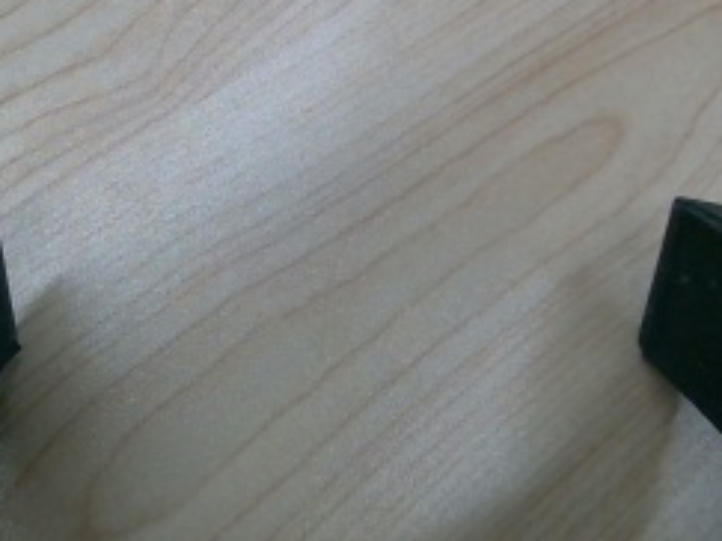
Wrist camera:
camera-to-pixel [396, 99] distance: 11 cm
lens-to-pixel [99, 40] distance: 11 cm
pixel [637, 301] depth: 11 cm
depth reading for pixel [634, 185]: 11 cm
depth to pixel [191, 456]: 9 cm
